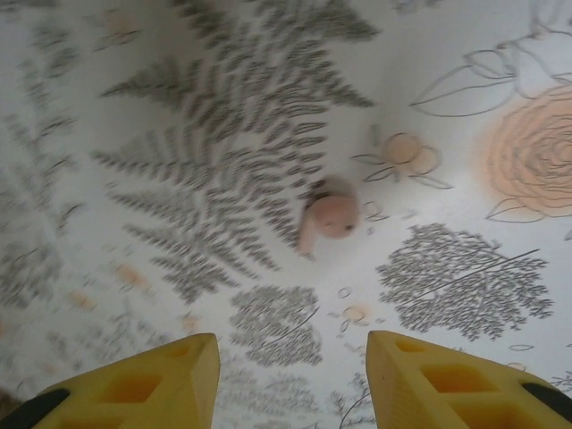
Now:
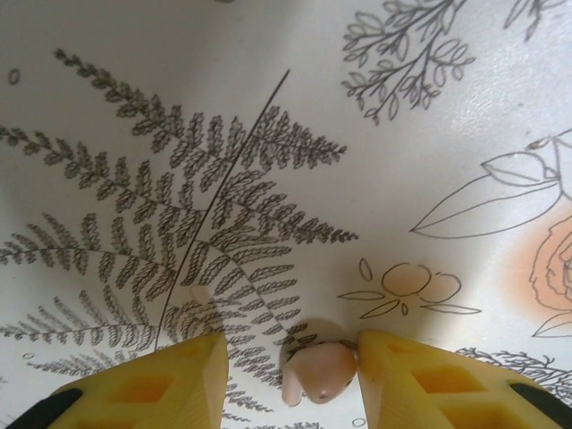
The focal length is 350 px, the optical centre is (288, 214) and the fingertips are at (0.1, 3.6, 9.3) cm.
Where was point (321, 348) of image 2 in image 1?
[335, 199]
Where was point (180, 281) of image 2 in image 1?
[243, 128]
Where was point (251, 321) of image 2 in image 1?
[284, 172]
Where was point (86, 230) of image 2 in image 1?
[190, 73]
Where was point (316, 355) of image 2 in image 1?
[331, 204]
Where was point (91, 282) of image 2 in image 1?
[178, 121]
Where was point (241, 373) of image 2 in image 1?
[265, 224]
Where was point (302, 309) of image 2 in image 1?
[324, 166]
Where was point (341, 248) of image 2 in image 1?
[361, 113]
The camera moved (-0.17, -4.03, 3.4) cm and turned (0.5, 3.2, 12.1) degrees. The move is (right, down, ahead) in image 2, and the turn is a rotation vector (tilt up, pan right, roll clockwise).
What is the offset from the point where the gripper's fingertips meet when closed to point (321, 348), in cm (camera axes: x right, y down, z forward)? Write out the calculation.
In image 1: (335, 199)
Lens distortion: small
Without the rotation = (335, 199) rotated by (-0.5, -3.2, -12.1) degrees = (312, 195)
Shift in y = 195 - 348 = -153 px
Pixels from centre = 195 - 214 = -19 px
Depth = (focal length * move down - pixels from centre * move ahead) / shift = (350 * (-4.03) - (-19) * 3.4) / (-153) = (-1410.5 - (-64.6)) / (-153) = -1345.9 / (-153) = 8.8 cm
Right of the camera = (x - centre x) * depth / focal length = (321 - 288) * 8.8 / 350 = 0.8 cm
Down from the camera = (y - centre y) * depth / focal length = (348 - 214) * 8.8 / 350 = 3.4 cm
Offset = (right, down, depth) - fingertips = (0.8, 3.4, 8.8) - (0.1, 3.6, 9.3) = (0.7, -0.2, -0.5) cm
Between the fingers? yes
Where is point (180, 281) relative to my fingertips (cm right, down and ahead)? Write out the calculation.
In image 1: (243, 128)
Lens distortion: small
Without the rotation = (243, 128) rotated by (-0.5, -3.2, -12.1) degrees = (206, 144)
Shift in y = 144 - 281 = -137 px
Pixels from centre = 144 - 214 = -70 px
Depth = (focal length * move down - pixels from centre * move ahead) / shift = (350 * (-4.03) - (-70) * 3.4) / (-137) = (-1410.5 - (-238)) / (-137) = -1172.5 / (-137) = 8.6 cm
Right of the camera = (x - centre x) * depth / focal length = (180 - 288) * 8.6 / 350 = -2.7 cm
Down from the camera = (y - centre y) * depth / focal length = (281 - 214) * 8.6 / 350 = 1.6 cm
Offset = (right, down, depth) - fingertips = (-2.7, 1.6, 8.6) - (0.1, 3.6, 9.3) = (-2.8, -2.0, -0.7) cm
Between the fingers? no
